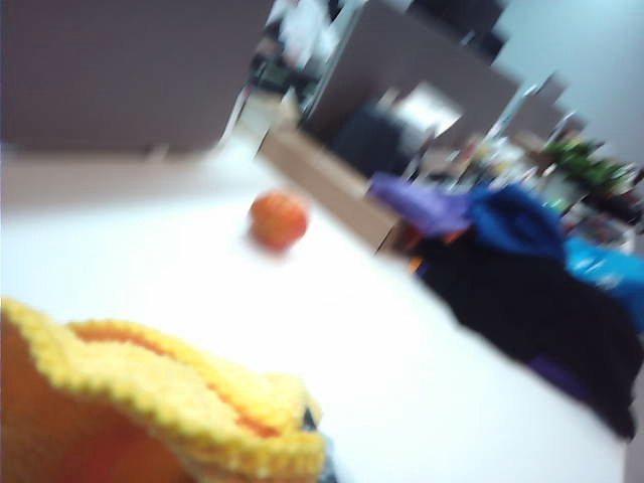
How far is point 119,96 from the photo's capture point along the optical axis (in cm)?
54.0

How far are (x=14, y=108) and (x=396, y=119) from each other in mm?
595

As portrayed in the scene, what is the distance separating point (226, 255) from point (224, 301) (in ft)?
0.276

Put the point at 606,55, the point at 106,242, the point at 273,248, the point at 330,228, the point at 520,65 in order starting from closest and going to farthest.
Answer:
the point at 106,242 < the point at 273,248 < the point at 330,228 < the point at 606,55 < the point at 520,65

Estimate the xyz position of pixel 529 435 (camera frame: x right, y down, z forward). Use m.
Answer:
(0.230, 0.222, 0.530)

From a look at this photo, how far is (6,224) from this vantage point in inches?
16.55

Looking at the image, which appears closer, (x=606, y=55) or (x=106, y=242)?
(x=106, y=242)

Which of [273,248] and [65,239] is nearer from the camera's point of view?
[65,239]

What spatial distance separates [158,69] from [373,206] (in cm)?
35.9

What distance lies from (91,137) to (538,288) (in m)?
0.646

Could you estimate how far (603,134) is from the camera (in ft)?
12.551

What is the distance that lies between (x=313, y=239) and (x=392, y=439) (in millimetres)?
325

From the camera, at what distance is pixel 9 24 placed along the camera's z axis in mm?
407

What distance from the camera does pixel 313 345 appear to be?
478mm

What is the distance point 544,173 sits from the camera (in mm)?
1707

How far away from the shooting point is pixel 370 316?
1.893 ft

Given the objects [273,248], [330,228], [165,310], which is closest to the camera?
[165,310]

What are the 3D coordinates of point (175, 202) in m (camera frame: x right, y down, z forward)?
(-0.198, -0.051, 0.583)

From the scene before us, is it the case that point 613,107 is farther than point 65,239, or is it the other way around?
point 613,107

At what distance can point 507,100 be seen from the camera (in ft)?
5.225

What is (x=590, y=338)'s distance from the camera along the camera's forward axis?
65.5cm

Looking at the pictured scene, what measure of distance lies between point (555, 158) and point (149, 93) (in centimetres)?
156.3

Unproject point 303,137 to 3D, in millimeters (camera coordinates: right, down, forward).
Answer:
(-51, -196, 848)
